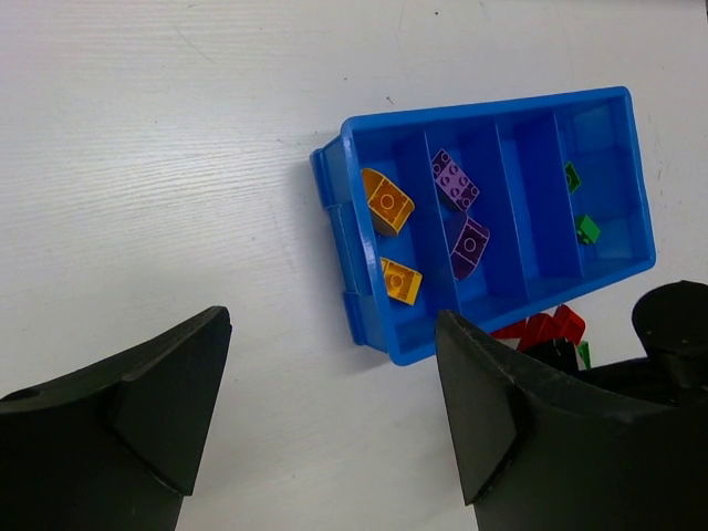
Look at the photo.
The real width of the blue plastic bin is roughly 8 inches.
